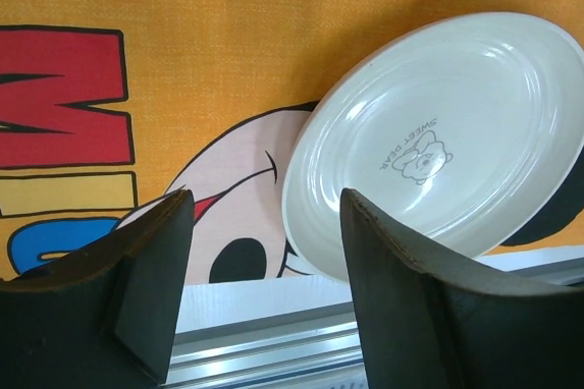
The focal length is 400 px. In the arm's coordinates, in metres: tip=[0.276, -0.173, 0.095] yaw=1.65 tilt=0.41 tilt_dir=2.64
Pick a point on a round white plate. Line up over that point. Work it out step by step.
Round white plate: at (454, 126)
Spot straight below the gripper: (232, 111)
Error right in the image: about 0.139 m
Error up in the image: about -0.024 m
Image right, in the arm's axes = (cos(yaw), sin(yaw)) = (cos(1.65), sin(1.65)) = (-0.079, 0.997)
Image up, in the arm's axes = (-sin(yaw), cos(yaw)) = (-0.997, -0.079)
Move = error right * image right + error up * image up = 0.139 * (-0.079, 0.997) + (-0.024) * (-0.997, -0.079) = (0.013, 0.140) m
Goal = tip + move = (0.276, -0.173) + (0.013, 0.140) = (0.289, -0.033) m
Length of the move = sqrt(0.013^2 + 0.140^2) = 0.141 m
Already lined up (within 0.02 m)? 0.141 >= 0.02, so no
